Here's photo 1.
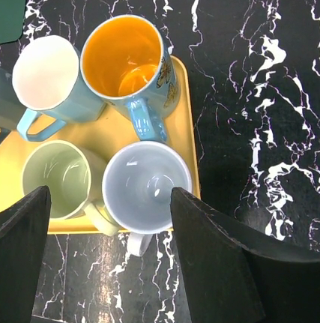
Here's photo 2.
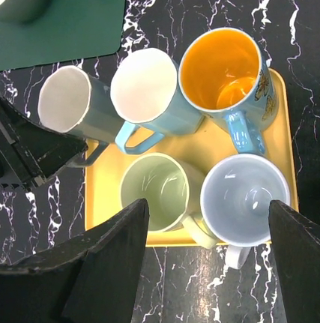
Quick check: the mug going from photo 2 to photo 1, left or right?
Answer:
Left.
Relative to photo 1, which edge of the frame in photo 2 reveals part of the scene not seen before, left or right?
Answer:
Left.
